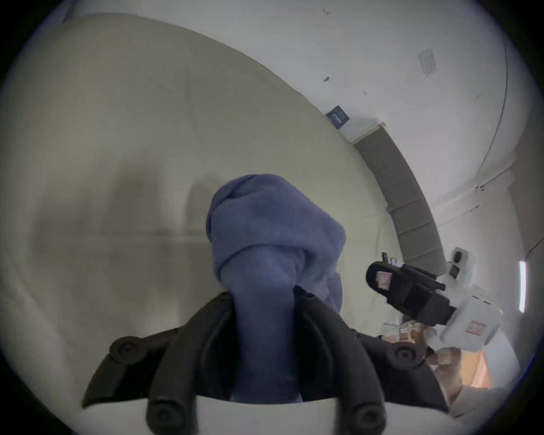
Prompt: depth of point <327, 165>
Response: 46.3 cm.

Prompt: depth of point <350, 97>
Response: 87.2 cm.

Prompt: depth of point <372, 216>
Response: 62.2 cm.

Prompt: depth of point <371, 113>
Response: 98.5 cm.

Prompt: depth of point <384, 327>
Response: 38.4 cm.

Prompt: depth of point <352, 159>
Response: 79.7 cm.

